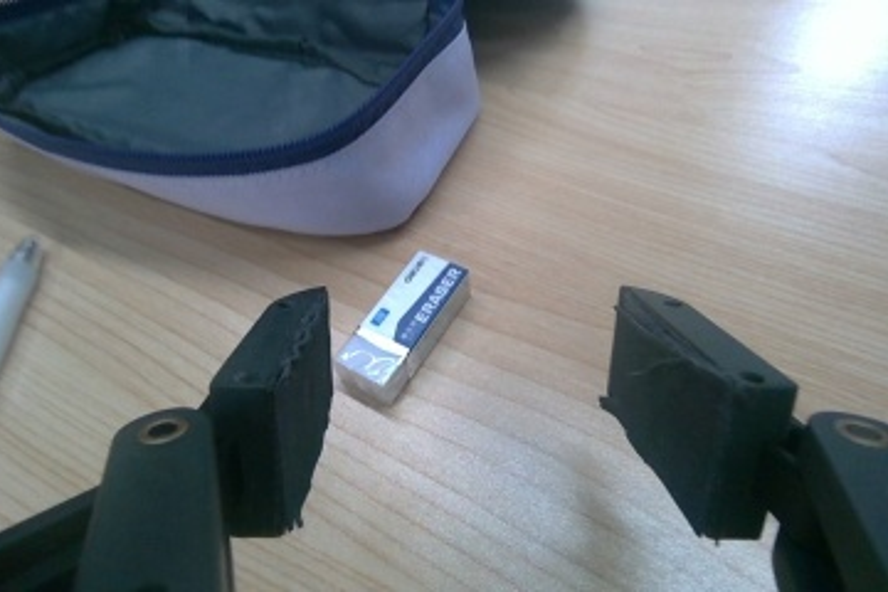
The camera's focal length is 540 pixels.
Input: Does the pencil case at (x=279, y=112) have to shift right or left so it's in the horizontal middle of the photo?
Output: Right.
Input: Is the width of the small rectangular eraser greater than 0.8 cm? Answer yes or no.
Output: Yes.
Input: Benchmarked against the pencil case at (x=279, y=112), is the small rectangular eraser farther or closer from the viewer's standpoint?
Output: Closer.
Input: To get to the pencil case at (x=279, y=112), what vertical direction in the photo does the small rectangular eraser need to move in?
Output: Up.
